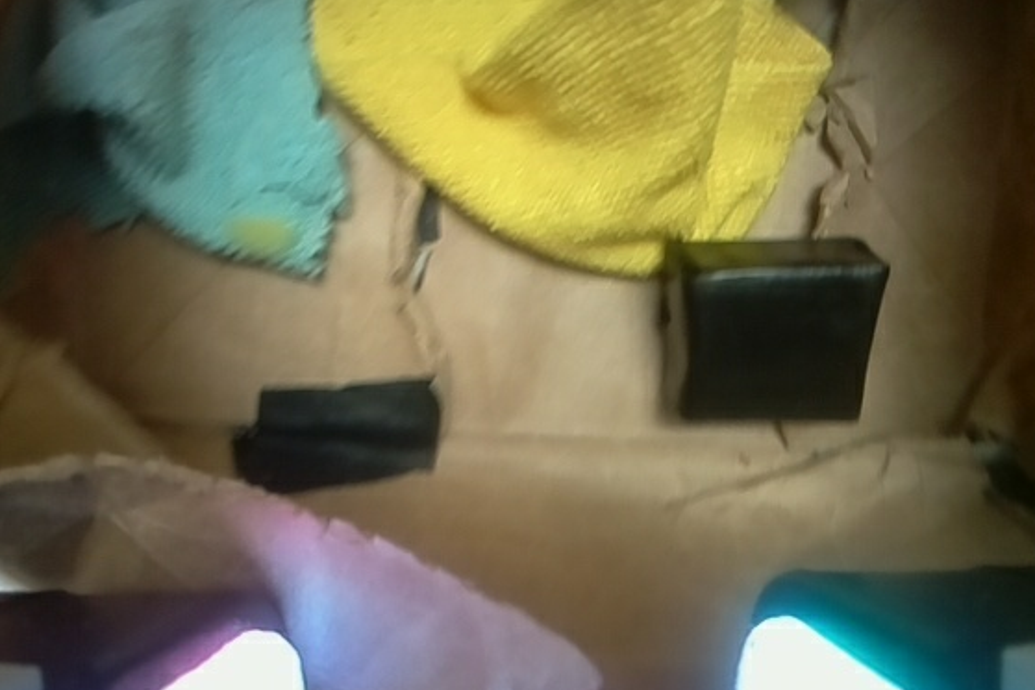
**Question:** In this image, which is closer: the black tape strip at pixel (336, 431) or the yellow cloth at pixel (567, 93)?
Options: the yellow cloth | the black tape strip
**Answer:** the yellow cloth

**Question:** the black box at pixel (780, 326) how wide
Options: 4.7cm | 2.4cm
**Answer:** 4.7cm

